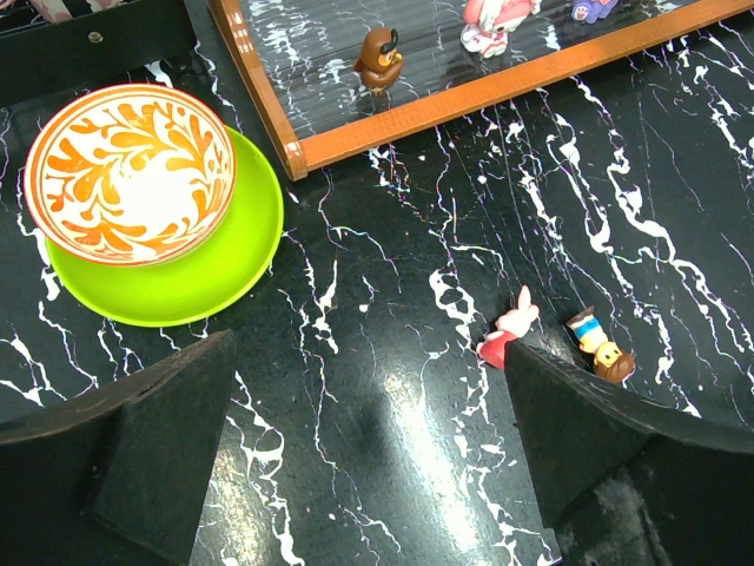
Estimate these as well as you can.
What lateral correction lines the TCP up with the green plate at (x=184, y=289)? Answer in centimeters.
Left: 12.7 cm
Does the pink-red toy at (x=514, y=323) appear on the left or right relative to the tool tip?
Right
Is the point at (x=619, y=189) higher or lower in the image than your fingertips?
Higher
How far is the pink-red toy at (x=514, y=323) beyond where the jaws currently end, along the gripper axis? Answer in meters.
0.099 m
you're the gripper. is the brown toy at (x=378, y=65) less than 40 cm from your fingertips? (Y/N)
Y
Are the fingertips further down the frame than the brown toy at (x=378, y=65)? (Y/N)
Y
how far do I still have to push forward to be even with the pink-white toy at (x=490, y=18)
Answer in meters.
0.262 m
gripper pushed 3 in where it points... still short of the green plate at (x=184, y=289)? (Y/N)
Y
